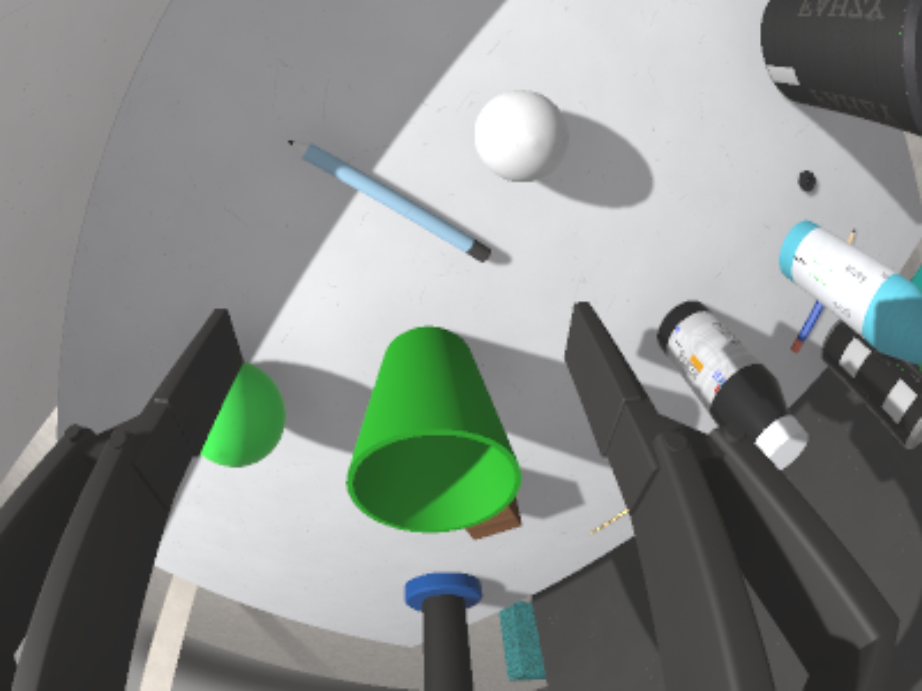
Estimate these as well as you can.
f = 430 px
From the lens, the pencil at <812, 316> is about 26.4 centimetres away.
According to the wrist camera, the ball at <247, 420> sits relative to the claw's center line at 9.5 centimetres down.
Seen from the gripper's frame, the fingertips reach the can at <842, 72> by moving 20.8 centimetres to the right, 10.2 centimetres up and 5.8 centimetres forward.
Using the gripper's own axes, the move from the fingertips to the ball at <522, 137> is 4.7 centimetres to the right, 4.3 centimetres up and 7.4 centimetres forward.
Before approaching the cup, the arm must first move 0.9 centimetres to the right and 13.0 centimetres down.
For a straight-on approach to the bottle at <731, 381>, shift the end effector 16.9 centimetres to the right and 6.5 centimetres down.
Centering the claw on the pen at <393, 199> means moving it 0.8 centimetres to the left and 0.6 centimetres up.
